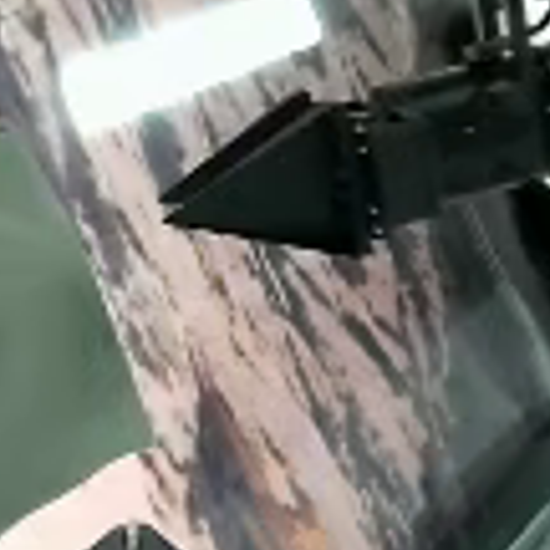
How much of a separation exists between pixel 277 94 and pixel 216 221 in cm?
26.0

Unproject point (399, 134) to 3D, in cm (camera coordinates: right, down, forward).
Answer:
(4.9, -5.5, 50.0)

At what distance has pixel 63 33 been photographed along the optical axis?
2.113 ft

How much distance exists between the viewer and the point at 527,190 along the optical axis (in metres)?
0.955

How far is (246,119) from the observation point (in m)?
0.733

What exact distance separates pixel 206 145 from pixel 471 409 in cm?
26.9

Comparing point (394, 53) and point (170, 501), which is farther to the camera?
point (394, 53)

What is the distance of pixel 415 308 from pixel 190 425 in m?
0.227

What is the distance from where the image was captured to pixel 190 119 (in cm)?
69.8

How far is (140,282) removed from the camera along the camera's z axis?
63.6 centimetres

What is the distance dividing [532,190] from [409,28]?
0.537ft

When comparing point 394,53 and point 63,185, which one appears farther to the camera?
point 394,53

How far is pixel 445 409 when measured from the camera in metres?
0.809

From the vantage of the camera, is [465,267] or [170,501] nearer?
[170,501]

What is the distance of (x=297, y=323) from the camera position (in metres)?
0.722

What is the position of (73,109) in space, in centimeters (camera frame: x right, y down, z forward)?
(-10.3, -8.6, 63.3)

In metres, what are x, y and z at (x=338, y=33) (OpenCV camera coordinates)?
(0.040, -0.156, 0.822)

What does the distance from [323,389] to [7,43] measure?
26.9 centimetres

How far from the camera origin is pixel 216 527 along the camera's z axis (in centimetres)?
63.2

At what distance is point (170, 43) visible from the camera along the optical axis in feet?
2.297

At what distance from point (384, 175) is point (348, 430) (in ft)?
0.864
